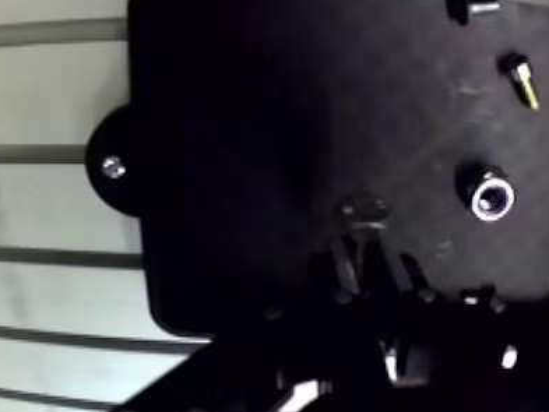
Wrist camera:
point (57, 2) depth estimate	7in
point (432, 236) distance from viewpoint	9in
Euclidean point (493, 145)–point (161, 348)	7in
